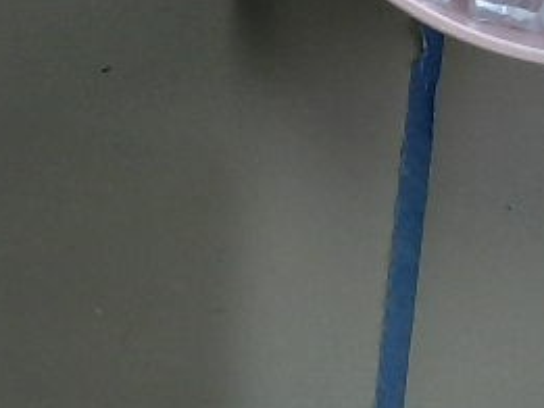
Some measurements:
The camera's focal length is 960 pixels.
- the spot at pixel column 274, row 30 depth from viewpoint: 33 centimetres
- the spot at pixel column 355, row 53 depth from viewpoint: 33 centimetres
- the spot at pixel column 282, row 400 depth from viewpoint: 35 centimetres
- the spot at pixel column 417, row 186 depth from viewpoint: 33 centimetres
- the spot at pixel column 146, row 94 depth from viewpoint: 34 centimetres
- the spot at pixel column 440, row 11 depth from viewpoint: 24 centimetres
